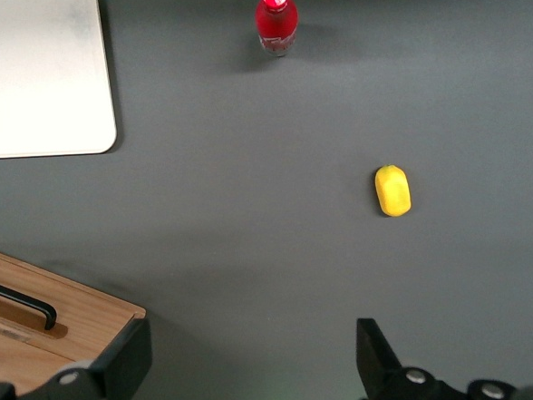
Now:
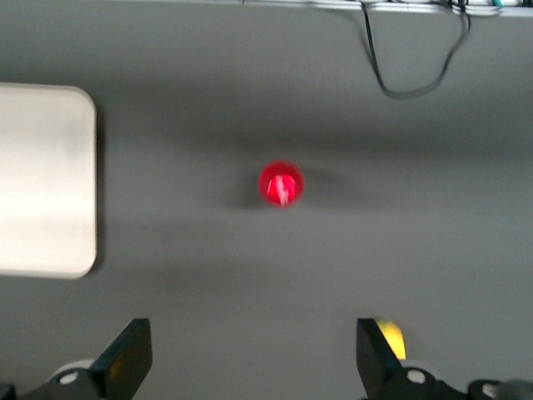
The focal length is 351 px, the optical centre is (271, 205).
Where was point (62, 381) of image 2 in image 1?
on the gripper
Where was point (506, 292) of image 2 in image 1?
[498, 127]
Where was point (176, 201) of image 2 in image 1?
[183, 72]
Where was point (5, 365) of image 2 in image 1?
[52, 244]
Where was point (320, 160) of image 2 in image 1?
[312, 15]
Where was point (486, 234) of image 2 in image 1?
[476, 72]
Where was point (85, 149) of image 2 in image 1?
[92, 30]
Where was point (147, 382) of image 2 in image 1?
[177, 247]
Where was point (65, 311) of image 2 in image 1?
[96, 189]
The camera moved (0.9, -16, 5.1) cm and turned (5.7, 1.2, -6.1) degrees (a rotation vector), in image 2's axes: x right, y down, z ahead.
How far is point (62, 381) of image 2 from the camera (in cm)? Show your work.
In image 1: it moves with the camera, so can't triangulate
Estimated depth: about 9.6 cm
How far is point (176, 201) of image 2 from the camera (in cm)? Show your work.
In image 1: (183, 72)
Lens distortion: small
Corrected for the turn = (183, 72) rotated by (-5.7, -1.2, 6.1) degrees = (191, 101)
Disparity in y = 101 - 201 = -100 px
Pixels from centre = 101 - 205 = -104 px
Depth = (focal length * move down - pixels from centre * move ahead) / disparity = (351 * (-16) - (-104) * 5.1) / (-100) = (-5616 - (-530.4)) / (-100) = -5085.6 / (-100) = 50.9 cm
